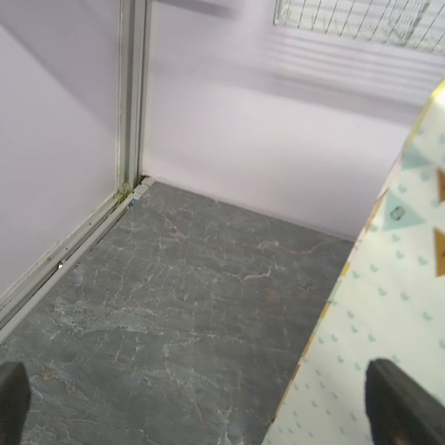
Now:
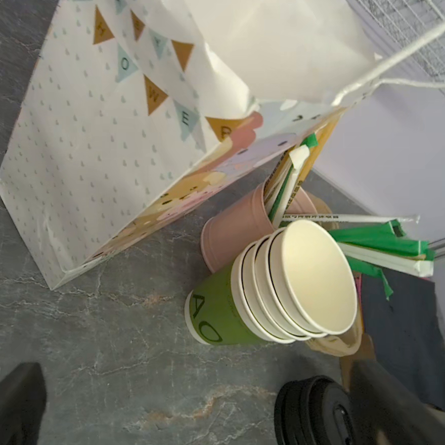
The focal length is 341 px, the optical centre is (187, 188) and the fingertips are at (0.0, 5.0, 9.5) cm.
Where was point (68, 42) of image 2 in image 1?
[383, 280]
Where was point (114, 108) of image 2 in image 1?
out of view
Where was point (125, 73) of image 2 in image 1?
out of view
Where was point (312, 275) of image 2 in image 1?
out of view
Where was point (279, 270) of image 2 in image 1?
out of view
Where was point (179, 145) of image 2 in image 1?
out of view
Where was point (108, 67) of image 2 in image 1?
out of view
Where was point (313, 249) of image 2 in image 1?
out of view
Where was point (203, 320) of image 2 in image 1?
out of view
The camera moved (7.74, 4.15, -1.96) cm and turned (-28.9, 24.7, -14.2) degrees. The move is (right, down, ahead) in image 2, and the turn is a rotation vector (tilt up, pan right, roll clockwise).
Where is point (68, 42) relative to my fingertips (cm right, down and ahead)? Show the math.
Same point in image 1: (383, 280)
Lens distortion: small
Without the rotation = (383, 280) rotated by (28.9, -24.7, 14.2) degrees = (211, 125)
Shift in x = 211 - 68 = 143 px
Pixels from centre = 211 - 187 = 24 px
Depth = (focal length * move right - pixels from centre * move ahead) / shift = (341 * 7.74 - 24 * (-1.96)) / 143 = (2639.34 - (-47.04)) / 143 = 2686.38 / 143 = 18.8 cm
Right of the camera ≈ -6.6 cm
Down from the camera ≈ -7.5 cm
Offset = (right, down, depth) - fingertips = (-6.6, -7.5, 18.8) - (0.0, 5.0, 9.5) = (-6.6, -12.5, 9.3) cm
Between the fingers? no
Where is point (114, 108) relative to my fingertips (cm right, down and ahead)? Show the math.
Same point in image 1: out of view, so can't triangulate
Estimated depth ≈ 17.9 cm
Right of the camera ≈ -3.9 cm
Down from the camera ≈ -3.9 cm
Offset = (right, down, depth) - fingertips = (-3.9, -3.9, 17.9) - (0.0, 5.0, 9.5) = (-3.9, -8.9, 8.4) cm
Between the fingers? no
